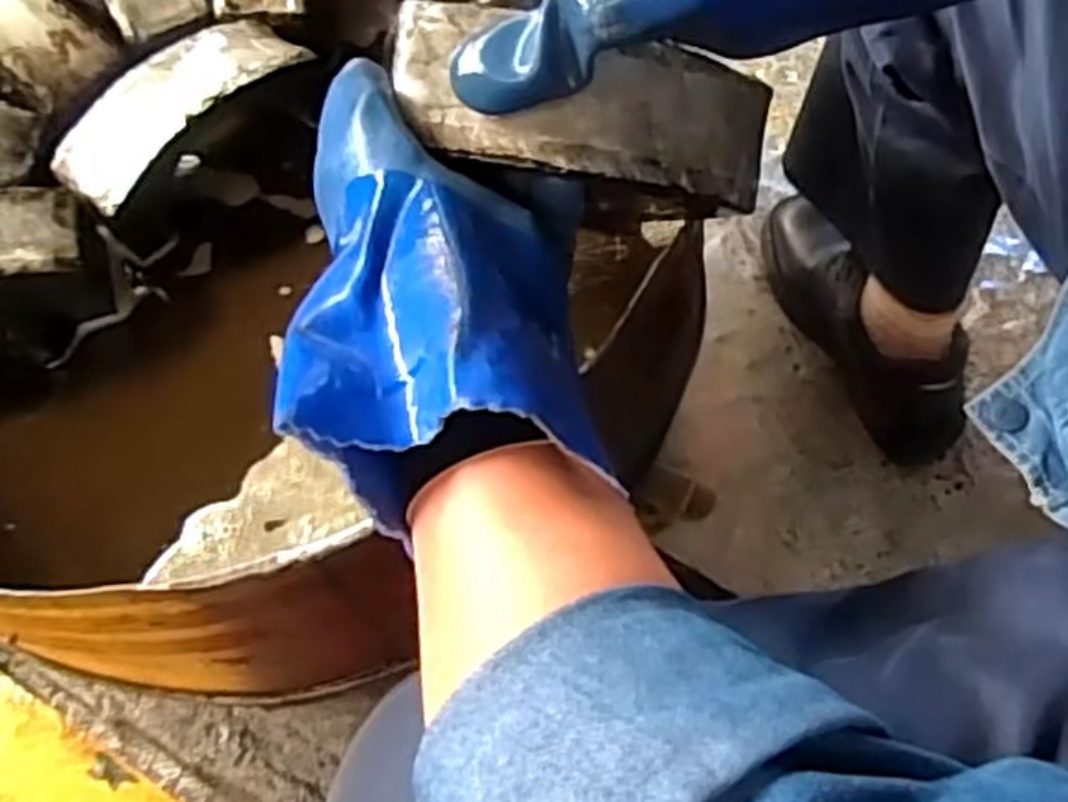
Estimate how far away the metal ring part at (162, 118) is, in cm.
61.3
